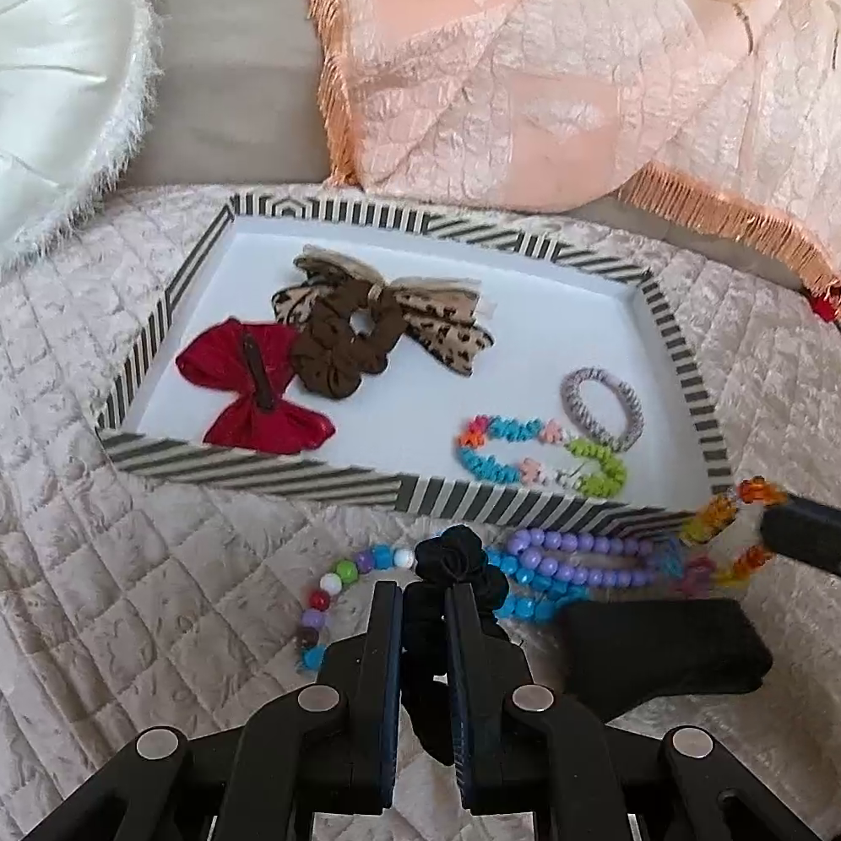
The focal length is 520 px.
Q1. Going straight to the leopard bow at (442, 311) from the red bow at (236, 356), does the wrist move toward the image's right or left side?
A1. Right.

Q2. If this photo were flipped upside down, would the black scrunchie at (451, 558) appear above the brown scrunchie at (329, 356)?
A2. Yes.

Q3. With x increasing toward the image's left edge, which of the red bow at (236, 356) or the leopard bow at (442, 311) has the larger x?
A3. The red bow.

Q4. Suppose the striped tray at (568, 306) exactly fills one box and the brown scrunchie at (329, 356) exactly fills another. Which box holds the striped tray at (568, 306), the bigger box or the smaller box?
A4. The bigger box.

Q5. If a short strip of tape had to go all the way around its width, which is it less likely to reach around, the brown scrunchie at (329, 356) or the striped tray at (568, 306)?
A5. The striped tray.

